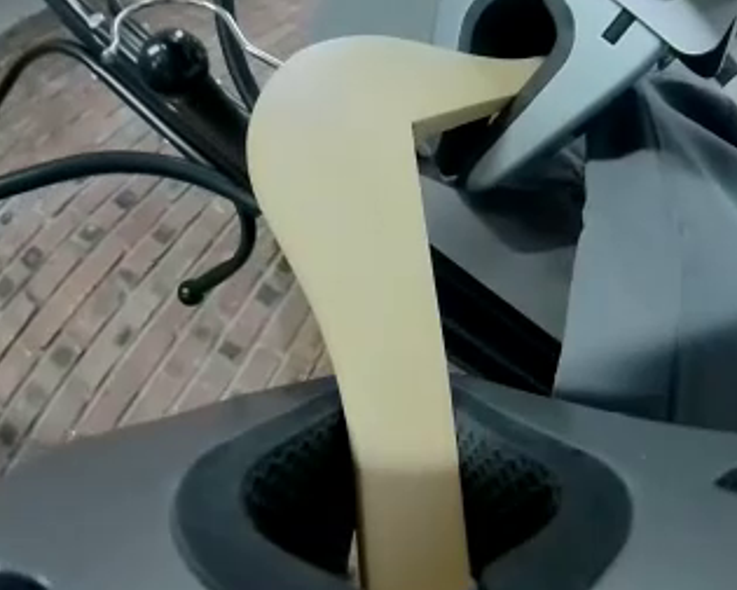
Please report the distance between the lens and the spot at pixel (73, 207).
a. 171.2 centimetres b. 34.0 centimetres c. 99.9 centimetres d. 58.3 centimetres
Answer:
d. 58.3 centimetres
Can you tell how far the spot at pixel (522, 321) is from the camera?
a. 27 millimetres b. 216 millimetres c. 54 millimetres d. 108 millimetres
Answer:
b. 216 millimetres
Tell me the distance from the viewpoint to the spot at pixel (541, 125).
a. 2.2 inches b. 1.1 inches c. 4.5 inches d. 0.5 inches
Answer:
c. 4.5 inches
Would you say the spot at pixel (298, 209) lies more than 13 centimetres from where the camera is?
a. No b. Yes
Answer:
a. No
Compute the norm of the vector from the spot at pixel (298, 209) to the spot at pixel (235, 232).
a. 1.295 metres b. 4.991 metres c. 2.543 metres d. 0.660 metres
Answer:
d. 0.660 metres
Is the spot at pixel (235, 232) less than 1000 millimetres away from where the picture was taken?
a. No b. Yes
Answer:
b. Yes
